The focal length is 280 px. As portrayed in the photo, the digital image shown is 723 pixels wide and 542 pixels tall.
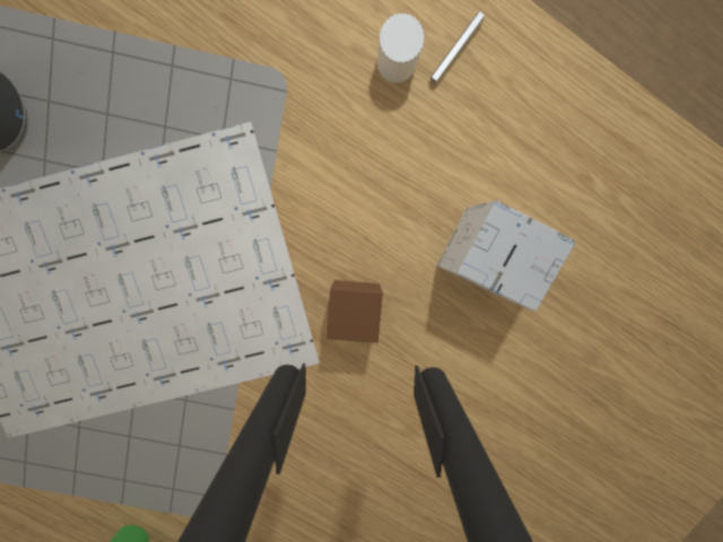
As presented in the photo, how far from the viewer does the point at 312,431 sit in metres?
0.263

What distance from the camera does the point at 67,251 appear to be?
24.0cm

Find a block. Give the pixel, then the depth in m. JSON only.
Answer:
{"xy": [355, 311], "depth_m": 0.209}

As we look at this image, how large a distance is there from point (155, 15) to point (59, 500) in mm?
438

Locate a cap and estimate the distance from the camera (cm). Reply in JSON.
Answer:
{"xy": [399, 47], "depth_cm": 19.6}

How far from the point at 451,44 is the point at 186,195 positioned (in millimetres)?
243

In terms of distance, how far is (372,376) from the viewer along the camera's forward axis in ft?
0.841

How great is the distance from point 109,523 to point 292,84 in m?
0.437

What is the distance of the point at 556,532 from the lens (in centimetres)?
27.8

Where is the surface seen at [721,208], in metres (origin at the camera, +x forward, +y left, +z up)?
(0.238, -0.301, 0.052)

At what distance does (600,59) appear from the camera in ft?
0.732

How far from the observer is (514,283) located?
0.627 feet

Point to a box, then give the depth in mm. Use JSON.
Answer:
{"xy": [506, 253], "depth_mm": 189}

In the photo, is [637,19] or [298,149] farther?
[637,19]

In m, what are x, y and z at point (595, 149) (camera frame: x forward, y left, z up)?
(0.232, -0.191, 0.099)

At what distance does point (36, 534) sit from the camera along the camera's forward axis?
0.276 meters

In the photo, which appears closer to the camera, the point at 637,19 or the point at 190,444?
the point at 190,444

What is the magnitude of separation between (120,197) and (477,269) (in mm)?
286

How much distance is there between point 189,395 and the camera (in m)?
0.258

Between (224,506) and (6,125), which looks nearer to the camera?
(224,506)
